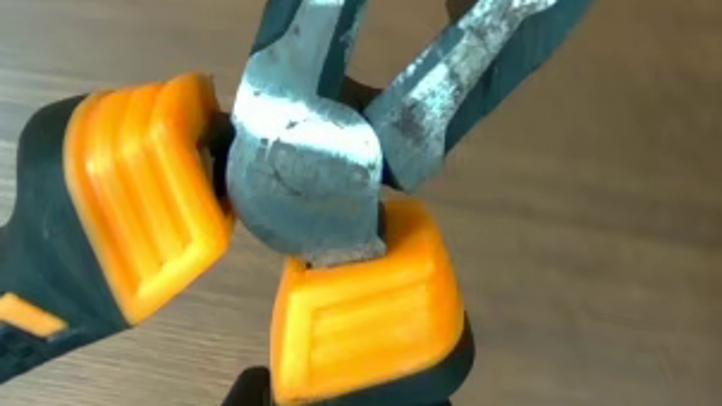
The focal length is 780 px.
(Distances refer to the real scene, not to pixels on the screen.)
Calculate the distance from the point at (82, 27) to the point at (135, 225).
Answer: 21.7 cm
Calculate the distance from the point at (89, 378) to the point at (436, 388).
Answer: 21.4 cm
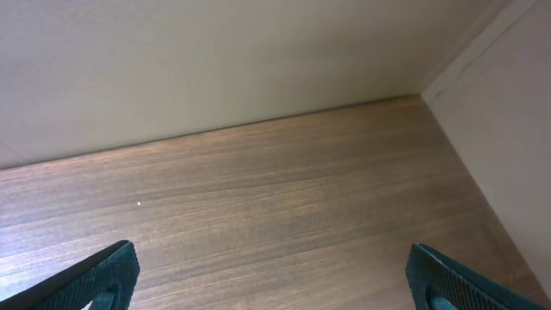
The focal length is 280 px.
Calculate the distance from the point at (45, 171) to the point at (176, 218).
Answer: 22.6 cm
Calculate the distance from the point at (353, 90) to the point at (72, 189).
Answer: 52.0 cm
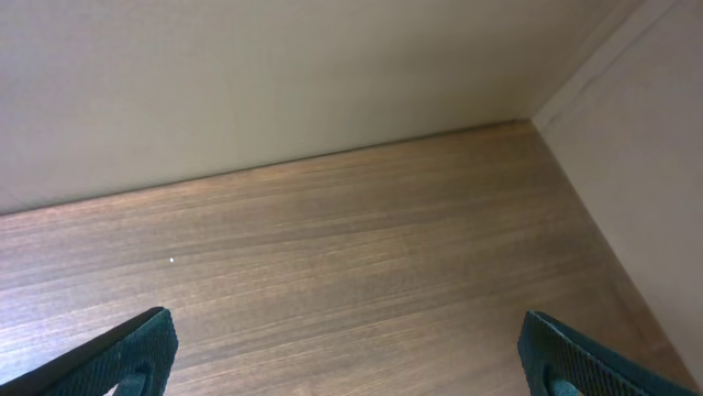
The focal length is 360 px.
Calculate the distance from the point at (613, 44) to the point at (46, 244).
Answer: 77.5 cm
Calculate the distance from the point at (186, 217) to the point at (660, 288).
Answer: 65.7 cm
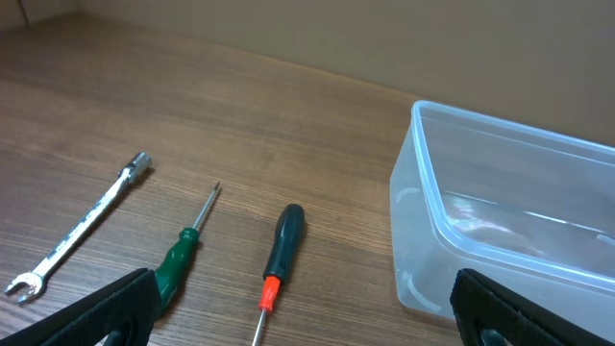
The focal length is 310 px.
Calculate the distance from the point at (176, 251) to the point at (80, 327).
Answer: 17.8 cm
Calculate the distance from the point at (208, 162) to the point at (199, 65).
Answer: 24.6 cm
